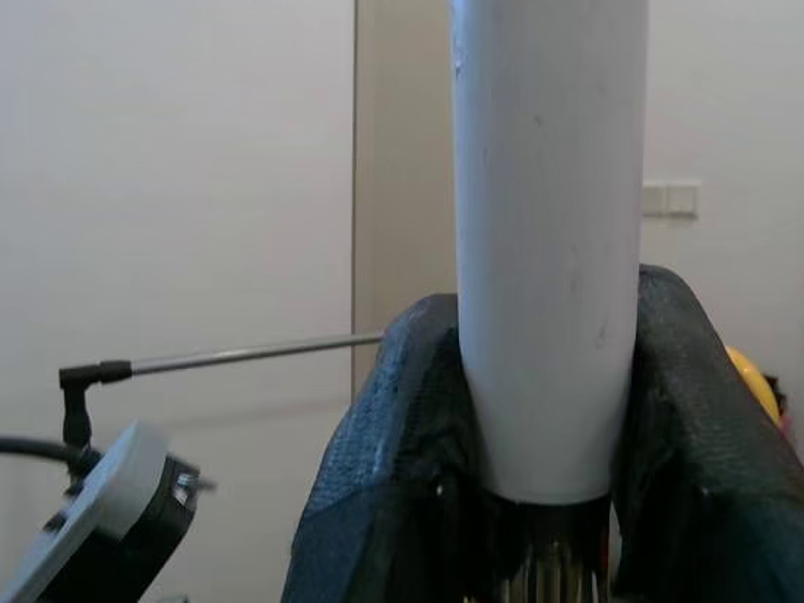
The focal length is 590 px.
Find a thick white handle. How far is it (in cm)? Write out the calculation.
Position in the image: (548, 195)
Endpoints: (456, 202), (641, 202)
Size in the image = 641 - 456 = 185 px
True size ≈ 2.1 cm
Distance from the camera = focal length * true size / size in the image = 590 * 2.1 / 185 = 6.7 cm
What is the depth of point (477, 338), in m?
0.069
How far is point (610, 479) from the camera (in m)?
0.072
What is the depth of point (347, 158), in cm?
105.9
